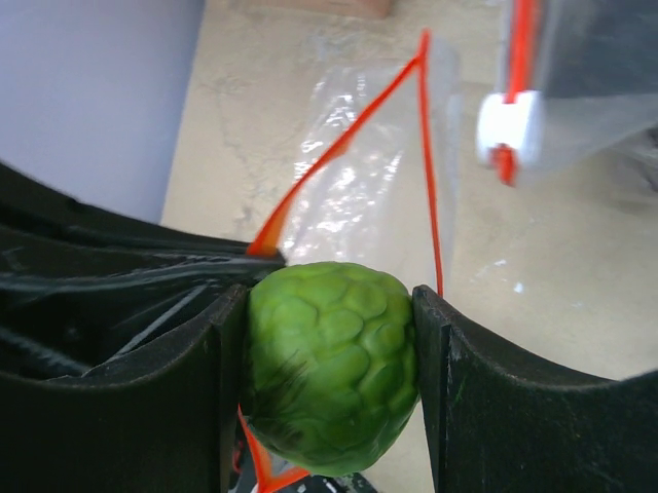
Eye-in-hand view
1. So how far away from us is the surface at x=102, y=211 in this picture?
14.4 centimetres
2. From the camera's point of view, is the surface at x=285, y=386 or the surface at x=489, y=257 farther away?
The surface at x=489, y=257
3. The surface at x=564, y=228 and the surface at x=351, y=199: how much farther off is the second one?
10.9 centimetres
